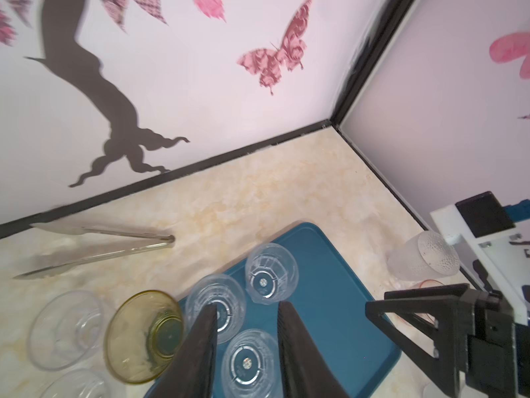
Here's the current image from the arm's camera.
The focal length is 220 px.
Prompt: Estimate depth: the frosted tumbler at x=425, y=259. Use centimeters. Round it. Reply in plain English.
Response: The camera is 38 centimetres from the frosted tumbler at x=425, y=259.

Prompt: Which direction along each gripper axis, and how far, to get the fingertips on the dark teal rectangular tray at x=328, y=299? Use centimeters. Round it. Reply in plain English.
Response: In the gripper frame, the offset from the fingertips to the dark teal rectangular tray at x=328, y=299 is 16 centimetres to the right, 27 centimetres down and 23 centimetres forward.

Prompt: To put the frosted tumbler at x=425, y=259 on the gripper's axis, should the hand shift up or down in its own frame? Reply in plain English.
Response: To aim directly at the frosted tumbler at x=425, y=259, the end effector must shift, in its own frame, down.

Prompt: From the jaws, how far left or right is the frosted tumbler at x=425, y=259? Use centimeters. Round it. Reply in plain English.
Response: Close to 32 centimetres to the right.

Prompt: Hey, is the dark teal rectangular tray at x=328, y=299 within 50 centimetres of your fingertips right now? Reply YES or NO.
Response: YES

